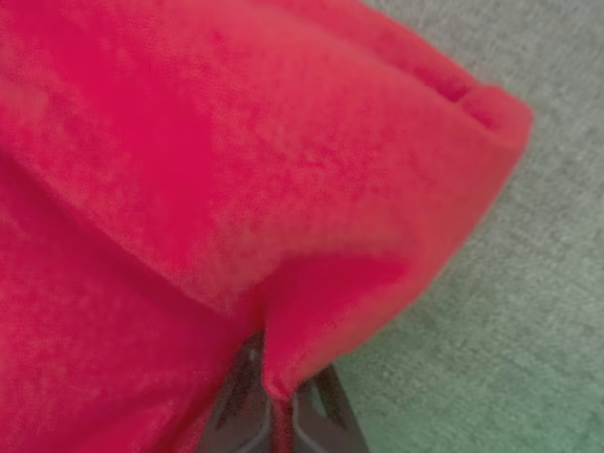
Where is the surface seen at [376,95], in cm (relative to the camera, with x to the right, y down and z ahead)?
(1.2, -2.1, 8.8)

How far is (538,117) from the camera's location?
0.098m

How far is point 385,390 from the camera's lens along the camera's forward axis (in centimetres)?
9.3

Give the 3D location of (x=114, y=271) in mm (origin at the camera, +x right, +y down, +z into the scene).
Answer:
(-36, 9, 98)

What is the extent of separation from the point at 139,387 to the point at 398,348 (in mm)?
49

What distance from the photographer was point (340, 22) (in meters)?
0.100

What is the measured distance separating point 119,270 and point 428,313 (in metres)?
0.058

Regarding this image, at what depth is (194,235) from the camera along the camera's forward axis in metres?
0.092

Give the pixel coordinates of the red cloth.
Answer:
[277,374]

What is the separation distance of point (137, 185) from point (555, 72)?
0.263 feet

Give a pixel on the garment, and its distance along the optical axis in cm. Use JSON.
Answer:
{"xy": [25, 197], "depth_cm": 10.2}

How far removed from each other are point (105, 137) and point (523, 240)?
0.080 meters

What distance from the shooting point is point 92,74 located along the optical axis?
0.331 ft

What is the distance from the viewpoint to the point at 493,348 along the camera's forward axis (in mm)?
92

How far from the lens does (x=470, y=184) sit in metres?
0.090

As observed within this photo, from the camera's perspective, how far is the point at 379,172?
84mm
